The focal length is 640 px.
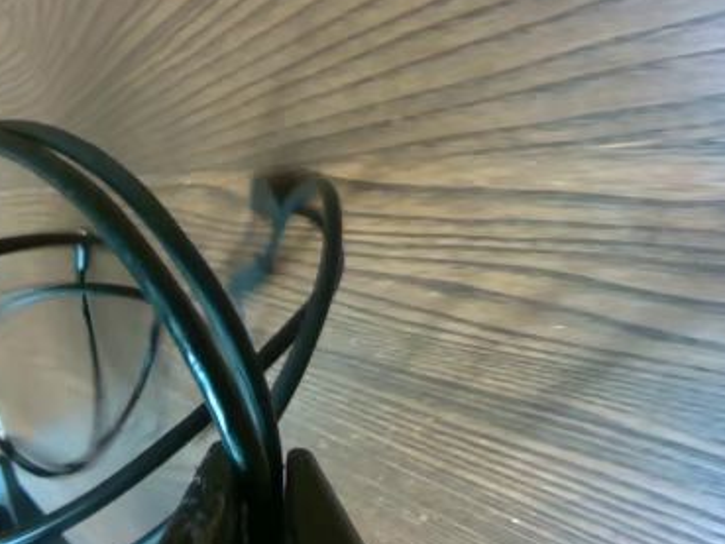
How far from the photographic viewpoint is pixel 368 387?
0.24 m

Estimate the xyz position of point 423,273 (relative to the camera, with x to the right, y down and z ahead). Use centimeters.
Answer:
(1.9, 0.0, 20.8)

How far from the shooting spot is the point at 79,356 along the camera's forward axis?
1.616 ft

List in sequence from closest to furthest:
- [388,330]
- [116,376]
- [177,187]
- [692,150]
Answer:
1. [692,150]
2. [388,330]
3. [177,187]
4. [116,376]

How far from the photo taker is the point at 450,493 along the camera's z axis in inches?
9.06

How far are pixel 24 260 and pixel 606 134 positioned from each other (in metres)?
0.52

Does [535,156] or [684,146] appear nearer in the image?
[684,146]

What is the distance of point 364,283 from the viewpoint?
22.8 cm

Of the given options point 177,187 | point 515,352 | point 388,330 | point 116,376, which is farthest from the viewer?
point 116,376

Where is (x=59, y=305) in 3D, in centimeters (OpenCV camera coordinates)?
(-24.7, 2.8, 49.4)

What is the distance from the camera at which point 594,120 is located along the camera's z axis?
0.512 feet

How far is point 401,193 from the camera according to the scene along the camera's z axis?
0.20 m

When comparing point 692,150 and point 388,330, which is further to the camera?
point 388,330

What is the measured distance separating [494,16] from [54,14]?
29.3 cm

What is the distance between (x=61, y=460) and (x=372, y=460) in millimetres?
509

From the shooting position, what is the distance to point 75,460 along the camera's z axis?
0.59 m

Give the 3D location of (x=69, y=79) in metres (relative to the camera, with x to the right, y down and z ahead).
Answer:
(-0.174, -0.115, 0.357)

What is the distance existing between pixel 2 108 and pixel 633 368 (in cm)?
47.7

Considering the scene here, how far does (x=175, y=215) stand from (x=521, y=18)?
20.4 centimetres

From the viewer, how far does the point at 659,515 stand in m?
0.18

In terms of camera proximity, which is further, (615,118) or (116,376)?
(116,376)

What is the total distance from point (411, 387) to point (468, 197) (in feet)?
0.25

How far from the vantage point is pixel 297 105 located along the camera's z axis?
0.736ft
